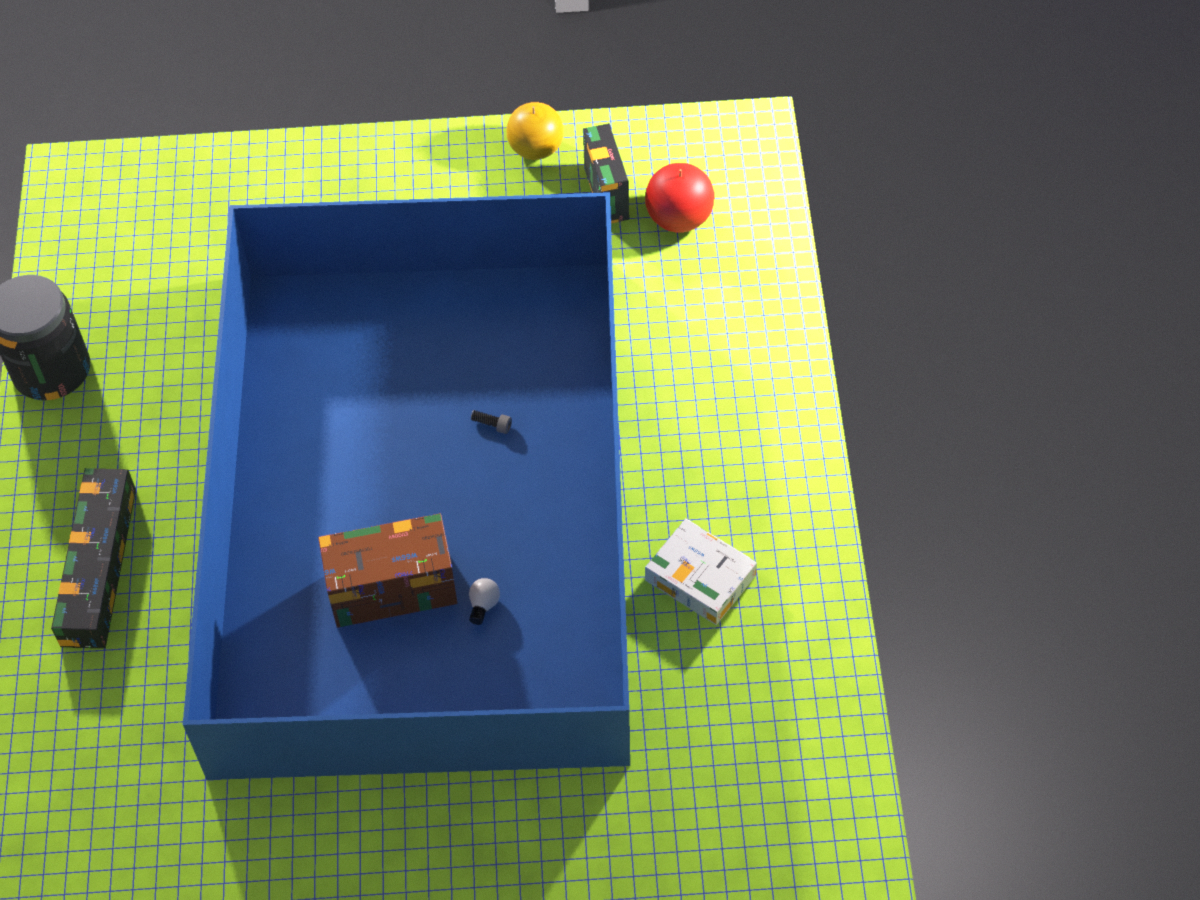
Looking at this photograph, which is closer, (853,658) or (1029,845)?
(853,658)

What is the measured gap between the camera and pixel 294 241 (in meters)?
2.24

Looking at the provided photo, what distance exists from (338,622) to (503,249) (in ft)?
1.54

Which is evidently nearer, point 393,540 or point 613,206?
point 393,540

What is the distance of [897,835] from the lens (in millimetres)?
1925

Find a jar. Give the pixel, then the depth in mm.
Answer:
[40,338], 2125 mm

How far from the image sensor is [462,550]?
2096 mm

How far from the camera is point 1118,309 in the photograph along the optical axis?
133.03 inches

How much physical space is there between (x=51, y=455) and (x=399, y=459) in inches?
14.32

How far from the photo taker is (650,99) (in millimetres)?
3646

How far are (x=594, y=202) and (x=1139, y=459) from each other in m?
1.35

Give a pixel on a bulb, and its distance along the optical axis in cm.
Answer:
(482,599), 203.6 cm

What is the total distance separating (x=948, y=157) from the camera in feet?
11.68

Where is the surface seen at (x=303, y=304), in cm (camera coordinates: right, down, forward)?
(-32.2, -15.8, 226.8)

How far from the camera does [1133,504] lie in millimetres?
3178

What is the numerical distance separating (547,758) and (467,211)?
1.986 feet

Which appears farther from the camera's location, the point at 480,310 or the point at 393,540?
the point at 480,310

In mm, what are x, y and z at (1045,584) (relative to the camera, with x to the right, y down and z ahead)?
(663, 200, 3106)

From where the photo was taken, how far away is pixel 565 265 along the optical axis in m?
2.29
